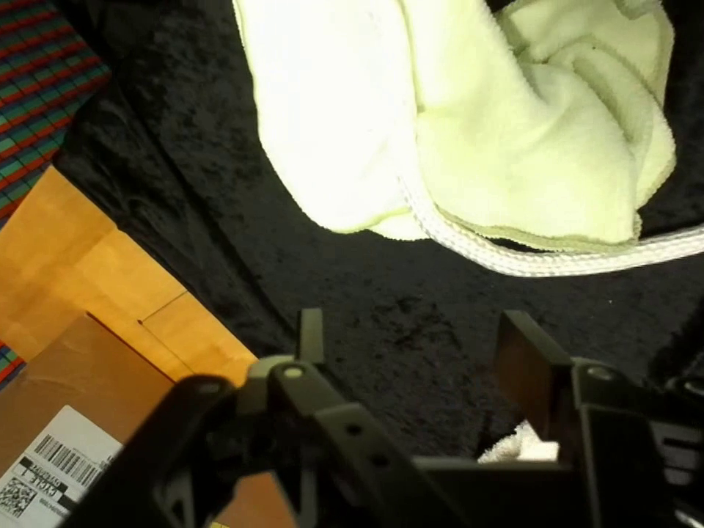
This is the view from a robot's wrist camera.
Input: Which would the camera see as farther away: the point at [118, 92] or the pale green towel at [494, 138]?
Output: point at [118, 92]
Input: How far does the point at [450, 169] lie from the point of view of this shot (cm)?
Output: 26.0
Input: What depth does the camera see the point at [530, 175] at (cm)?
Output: 24.9
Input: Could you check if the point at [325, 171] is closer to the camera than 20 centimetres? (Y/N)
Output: N
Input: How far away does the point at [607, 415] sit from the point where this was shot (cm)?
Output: 10.4
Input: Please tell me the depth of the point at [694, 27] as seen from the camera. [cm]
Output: 24.2
